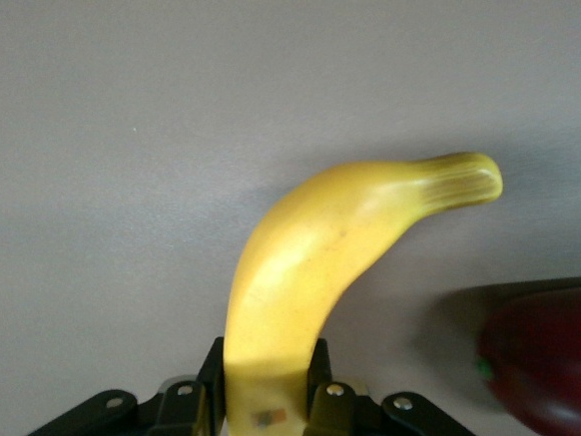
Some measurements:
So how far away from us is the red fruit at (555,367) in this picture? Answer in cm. ~13.5 centimetres.
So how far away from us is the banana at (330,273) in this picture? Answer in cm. ~12.4 centimetres.
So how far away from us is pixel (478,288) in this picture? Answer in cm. ~18.4 centimetres.
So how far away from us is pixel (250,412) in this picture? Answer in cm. ~12.2 centimetres.
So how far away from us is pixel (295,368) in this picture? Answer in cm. ~12.5 centimetres.
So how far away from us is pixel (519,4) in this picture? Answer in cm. ~17.6 centimetres.
